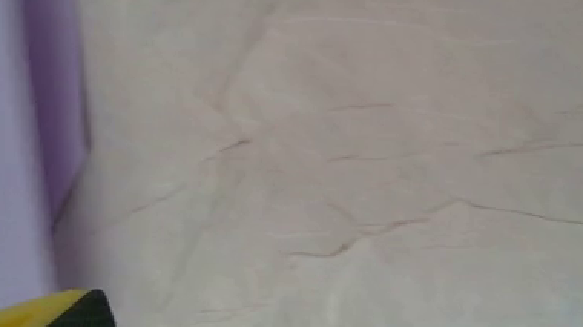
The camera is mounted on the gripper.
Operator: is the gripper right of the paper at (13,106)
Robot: yep
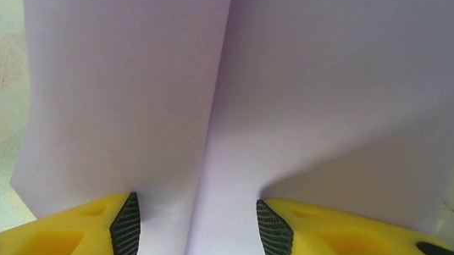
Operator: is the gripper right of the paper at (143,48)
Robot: yep
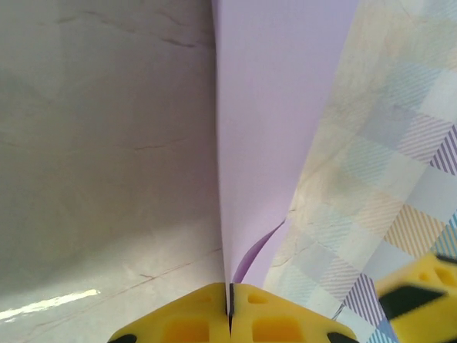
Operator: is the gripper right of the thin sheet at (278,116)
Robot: nope
